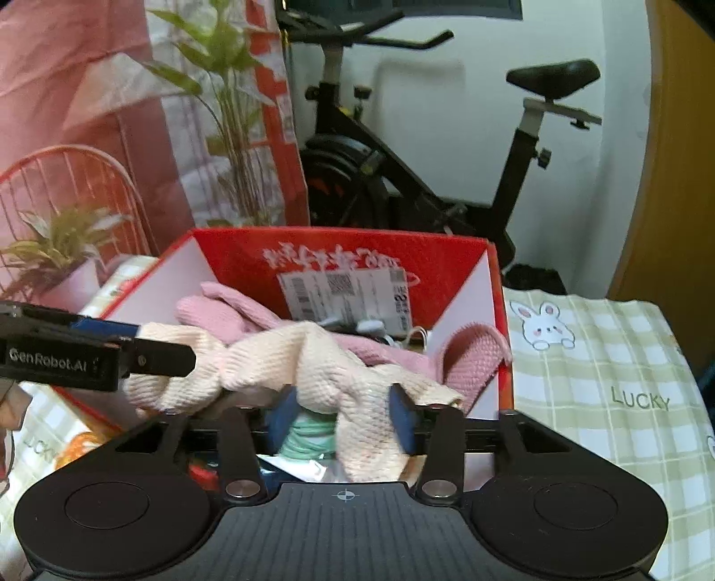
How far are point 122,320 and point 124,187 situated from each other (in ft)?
1.501

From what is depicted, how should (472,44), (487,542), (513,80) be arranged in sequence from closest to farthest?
1. (487,542)
2. (513,80)
3. (472,44)

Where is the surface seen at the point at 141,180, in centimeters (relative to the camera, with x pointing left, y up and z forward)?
(41.6, 27.4, 56.5)

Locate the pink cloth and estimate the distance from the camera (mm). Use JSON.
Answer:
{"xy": [215, 313], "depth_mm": 297}

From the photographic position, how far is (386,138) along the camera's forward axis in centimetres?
111.8

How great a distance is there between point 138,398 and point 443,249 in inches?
10.19

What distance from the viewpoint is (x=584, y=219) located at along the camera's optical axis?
0.880m

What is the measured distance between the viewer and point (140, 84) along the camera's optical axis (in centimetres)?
46.3

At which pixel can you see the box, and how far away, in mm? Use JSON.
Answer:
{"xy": [447, 259], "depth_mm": 270}

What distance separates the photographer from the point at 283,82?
0.763 metres

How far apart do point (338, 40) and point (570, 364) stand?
2.454 ft

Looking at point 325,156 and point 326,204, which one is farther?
point 326,204

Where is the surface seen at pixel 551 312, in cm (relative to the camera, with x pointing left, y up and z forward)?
(-26.5, 0.1, 36.4)

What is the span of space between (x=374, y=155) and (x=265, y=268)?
73.5cm

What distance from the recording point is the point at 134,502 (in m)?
0.045

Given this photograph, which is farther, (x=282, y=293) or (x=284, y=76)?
(x=284, y=76)

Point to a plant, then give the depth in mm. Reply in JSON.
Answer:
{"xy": [233, 134], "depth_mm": 715}

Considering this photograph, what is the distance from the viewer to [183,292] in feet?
1.048

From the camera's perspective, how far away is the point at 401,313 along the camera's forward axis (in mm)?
316

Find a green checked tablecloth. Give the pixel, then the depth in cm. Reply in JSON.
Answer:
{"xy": [603, 367], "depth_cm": 28.1}

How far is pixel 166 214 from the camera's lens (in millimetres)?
649
